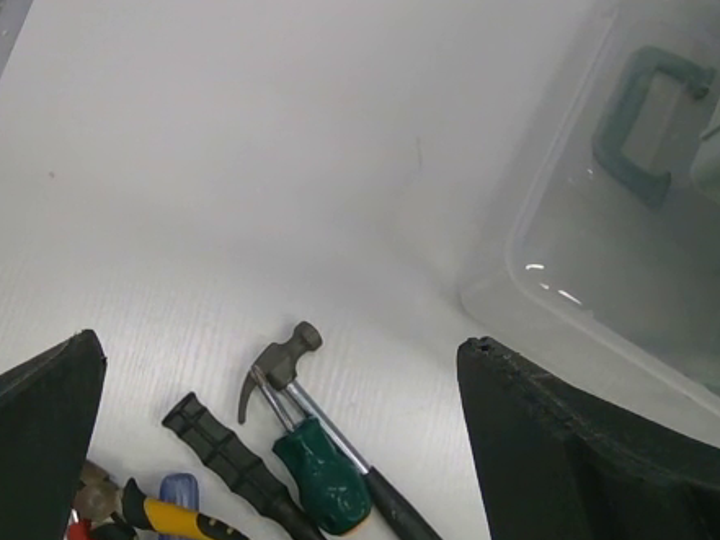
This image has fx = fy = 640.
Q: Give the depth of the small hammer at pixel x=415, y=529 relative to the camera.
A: About 344 millimetres
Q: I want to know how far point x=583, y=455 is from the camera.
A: About 87 millimetres
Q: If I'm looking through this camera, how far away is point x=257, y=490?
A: About 329 millimetres
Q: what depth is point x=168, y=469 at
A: About 330 millimetres
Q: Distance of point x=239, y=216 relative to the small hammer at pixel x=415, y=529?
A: About 201 millimetres
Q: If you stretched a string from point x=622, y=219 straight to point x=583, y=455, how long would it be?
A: About 388 millimetres
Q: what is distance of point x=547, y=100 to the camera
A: About 452 millimetres
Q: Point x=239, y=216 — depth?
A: About 376 millimetres
